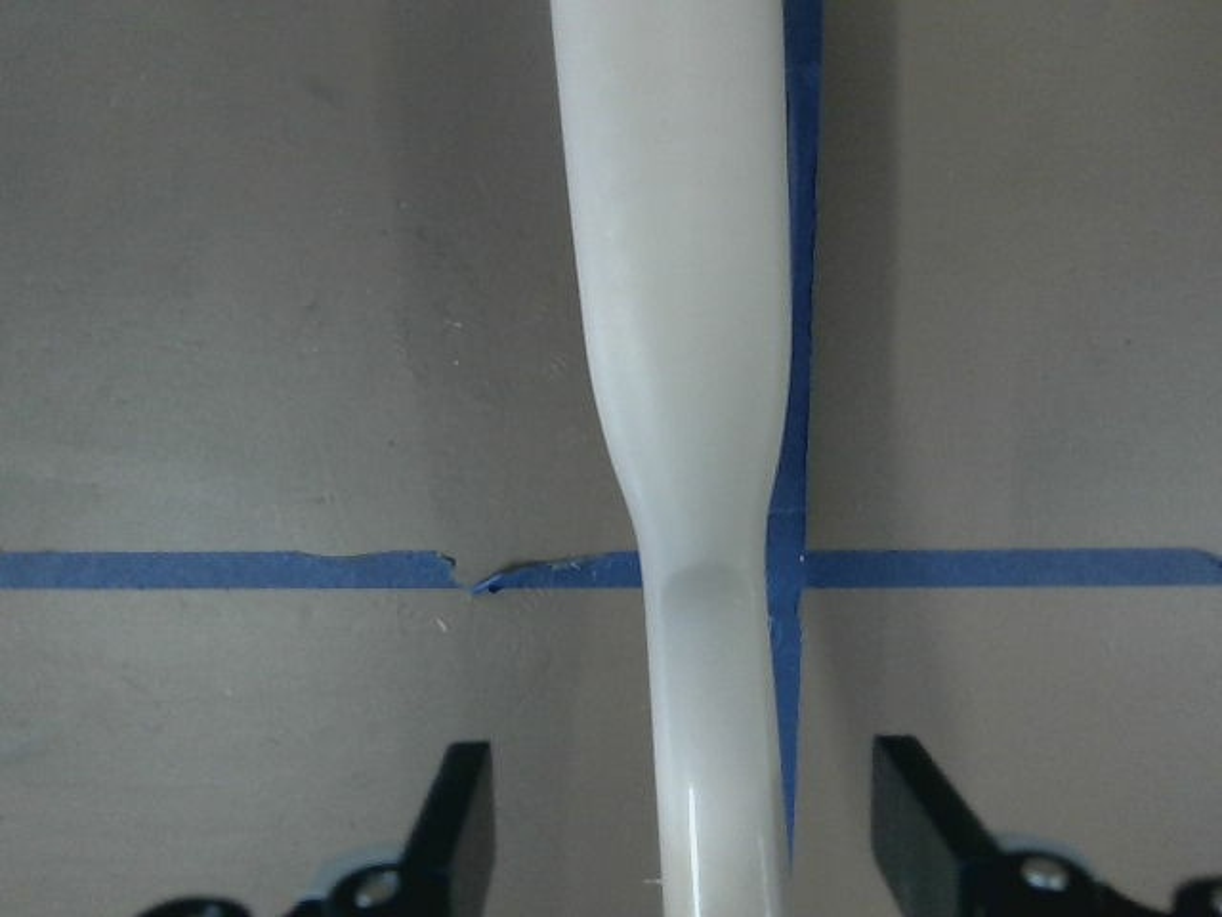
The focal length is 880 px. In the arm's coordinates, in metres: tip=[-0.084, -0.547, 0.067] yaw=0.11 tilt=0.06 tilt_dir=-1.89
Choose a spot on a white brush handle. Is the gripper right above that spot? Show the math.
White brush handle: pixel (673, 85)
Spot straight below the gripper: (682, 784)
Offset right in the picture ≈ -0.001 m
Offset up in the picture ≈ 0.122 m
Picture right, in the arm's axes = (cos(yaw), sin(yaw)) = (cos(0.11), sin(0.11)) = (0.994, 0.110)
Picture up, in the arm's axes = (-sin(yaw), cos(yaw)) = (-0.110, 0.994)
Move = offset right × picture right + offset up × picture up = -0.001 × (0.994, 0.110) + 0.122 × (-0.110, 0.994) = (-0.014, 0.121) m
New position = tip + move = (-0.084, -0.547) + (-0.014, 0.121) = (-0.098, -0.426) m
Length of the move = √((-0.014)² + 0.121²) = 0.122 m
Lined up (within 0.02 m)? 0.122 ≥ 0.02, so no
